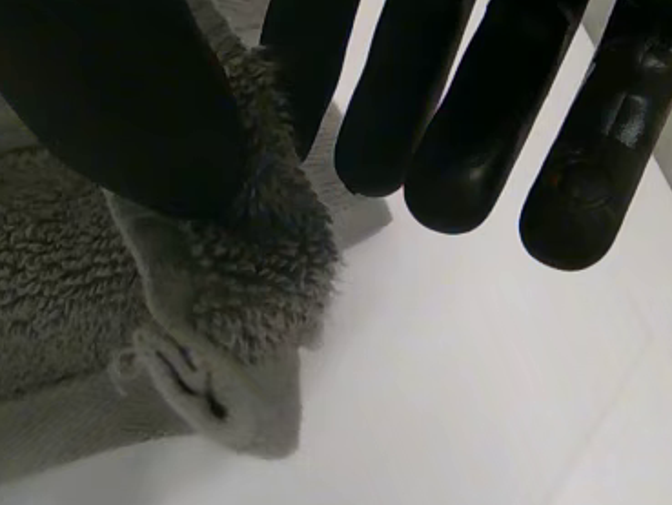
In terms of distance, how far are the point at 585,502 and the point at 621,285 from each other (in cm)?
16.3

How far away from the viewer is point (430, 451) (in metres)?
0.29

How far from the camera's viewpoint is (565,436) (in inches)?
14.24

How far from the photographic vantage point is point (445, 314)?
32.7cm

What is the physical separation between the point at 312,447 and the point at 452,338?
9.6cm

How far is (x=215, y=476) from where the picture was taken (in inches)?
9.05

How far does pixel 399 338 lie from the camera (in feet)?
0.99

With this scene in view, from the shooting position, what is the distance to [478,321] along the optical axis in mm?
340

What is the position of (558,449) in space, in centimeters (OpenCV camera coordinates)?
(11.0, 9.7, 35.3)

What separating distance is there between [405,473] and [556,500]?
10.2 centimetres

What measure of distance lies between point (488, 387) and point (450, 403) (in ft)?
0.10

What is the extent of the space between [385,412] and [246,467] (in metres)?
0.07

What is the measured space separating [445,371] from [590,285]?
163mm

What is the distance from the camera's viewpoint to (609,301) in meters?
0.44

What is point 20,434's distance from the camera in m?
0.20

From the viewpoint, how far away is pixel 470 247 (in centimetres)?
35.7

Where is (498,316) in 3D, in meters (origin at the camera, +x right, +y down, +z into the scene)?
(0.080, 0.031, 0.353)

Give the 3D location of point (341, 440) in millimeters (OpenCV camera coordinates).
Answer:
(2, 70, 267)
